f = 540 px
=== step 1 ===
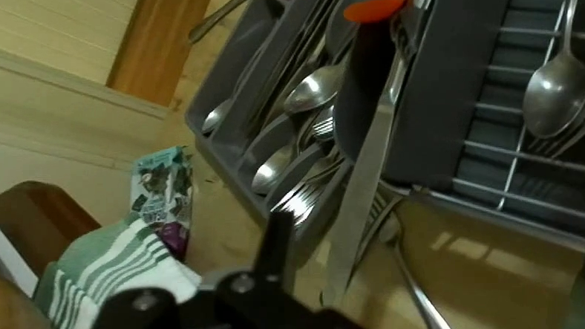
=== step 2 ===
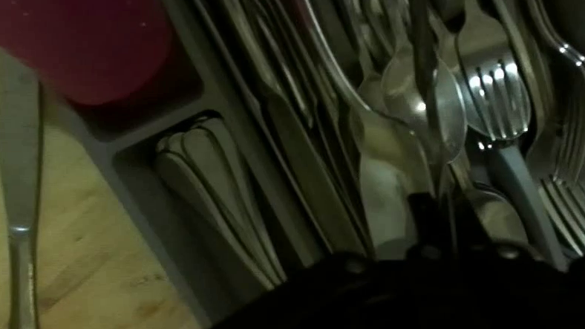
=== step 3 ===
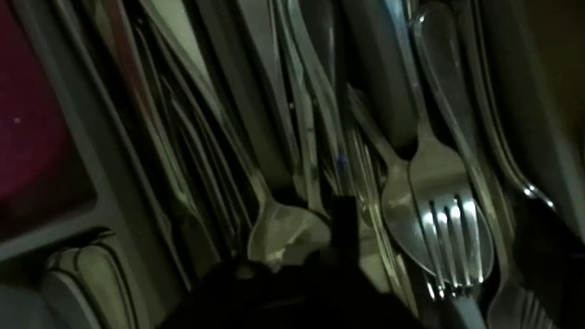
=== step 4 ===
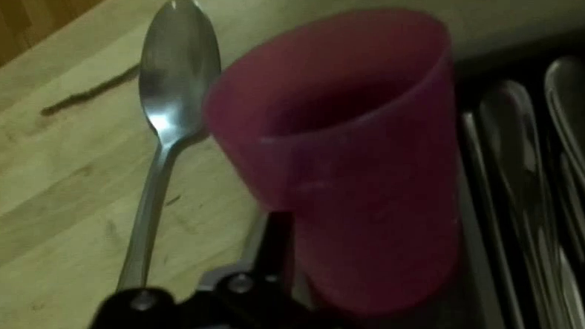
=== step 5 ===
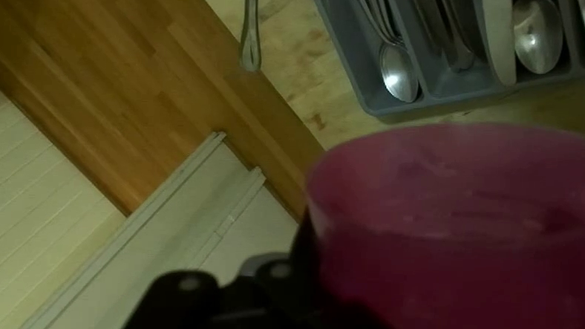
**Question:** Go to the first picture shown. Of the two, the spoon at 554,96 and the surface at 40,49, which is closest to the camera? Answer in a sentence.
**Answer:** Out of the spoon at 554,96 and the surface at 40,49, closest to the camera is the spoon at 554,96.

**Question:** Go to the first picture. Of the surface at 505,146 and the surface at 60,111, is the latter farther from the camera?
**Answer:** yes

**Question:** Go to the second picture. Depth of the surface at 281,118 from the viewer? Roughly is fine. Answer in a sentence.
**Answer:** The surface at 281,118 lies at roughly 29 cm from the camera.

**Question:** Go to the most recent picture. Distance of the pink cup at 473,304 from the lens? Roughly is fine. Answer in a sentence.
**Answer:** The depth at the pink cup at 473,304 is 11 cm.

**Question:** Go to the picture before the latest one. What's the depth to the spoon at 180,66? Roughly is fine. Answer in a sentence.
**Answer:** The spoon at 180,66 lies at roughly 25 cm from the camera.

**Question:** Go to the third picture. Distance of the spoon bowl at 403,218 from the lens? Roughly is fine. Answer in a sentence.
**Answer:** The camera's distance to the spoon bowl at 403,218 comes out to 24 cm.

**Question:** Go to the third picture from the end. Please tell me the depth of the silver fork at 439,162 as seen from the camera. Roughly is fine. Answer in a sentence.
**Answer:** The silver fork at 439,162 lies at roughly 24 cm from the camera.

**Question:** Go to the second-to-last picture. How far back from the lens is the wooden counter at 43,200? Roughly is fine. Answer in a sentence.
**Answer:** The wooden counter at 43,200 lies at roughly 28 cm from the camera.

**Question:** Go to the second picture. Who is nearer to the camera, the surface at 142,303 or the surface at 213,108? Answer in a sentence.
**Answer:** Measured from the camera, the closer of the surface at 142,303 and the surface at 213,108 is the surface at 213,108.

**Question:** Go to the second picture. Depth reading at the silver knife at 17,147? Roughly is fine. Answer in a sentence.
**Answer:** The range from the camera to the silver knife at 17,147 is 31 cm.

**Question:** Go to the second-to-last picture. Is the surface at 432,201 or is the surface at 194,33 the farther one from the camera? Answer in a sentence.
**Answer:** Between the surface at 432,201 and the surface at 194,33, the greater distance from the camera belongs to the surface at 194,33.

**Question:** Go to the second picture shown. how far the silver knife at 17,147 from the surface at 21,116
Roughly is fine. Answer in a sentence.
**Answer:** The estimated distance from the surface at 21,116 to the silver knife at 17,147 is 2 cm.

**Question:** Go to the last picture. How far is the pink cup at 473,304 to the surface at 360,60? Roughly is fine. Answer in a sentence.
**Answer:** The distance of the pink cup at 473,304 from the surface at 360,60 is about 42 cm.

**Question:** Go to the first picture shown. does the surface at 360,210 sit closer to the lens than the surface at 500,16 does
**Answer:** yes

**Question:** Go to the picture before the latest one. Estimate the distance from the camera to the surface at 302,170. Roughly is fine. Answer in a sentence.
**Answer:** Seen from the camera, the surface at 302,170 lies at a depth of 14 cm.

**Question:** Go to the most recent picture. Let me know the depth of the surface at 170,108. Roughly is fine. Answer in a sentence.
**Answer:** The camera's distance to the surface at 170,108 comes out to 215 cm.

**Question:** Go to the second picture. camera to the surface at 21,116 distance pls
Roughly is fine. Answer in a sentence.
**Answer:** The z-distance from the camera to the surface at 21,116 is 31 cm.

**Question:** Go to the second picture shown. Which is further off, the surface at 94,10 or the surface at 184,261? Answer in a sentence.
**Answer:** Of the two, the surface at 94,10 and the surface at 184,261, the farther is the surface at 184,261.

